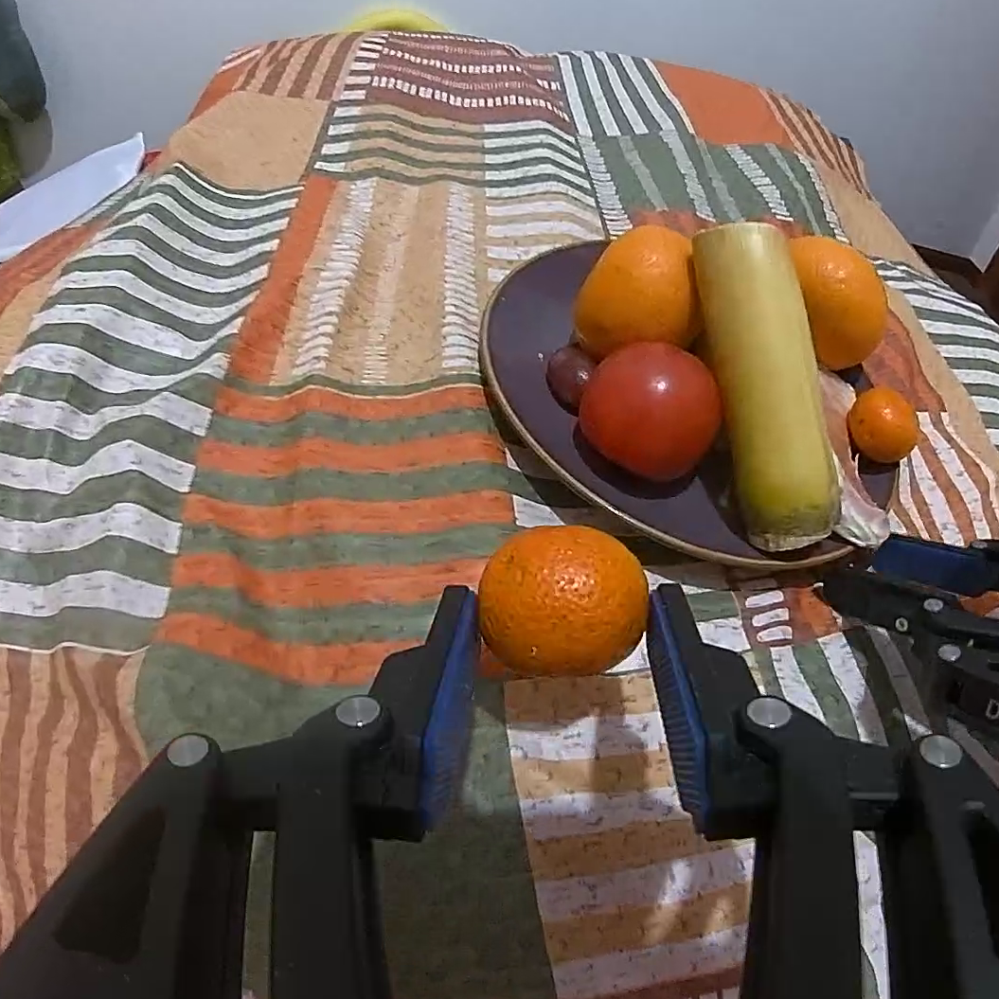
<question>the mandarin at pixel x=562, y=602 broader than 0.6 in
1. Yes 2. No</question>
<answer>1</answer>
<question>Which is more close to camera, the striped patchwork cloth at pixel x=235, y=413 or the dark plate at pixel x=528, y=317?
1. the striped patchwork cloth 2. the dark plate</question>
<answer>1</answer>
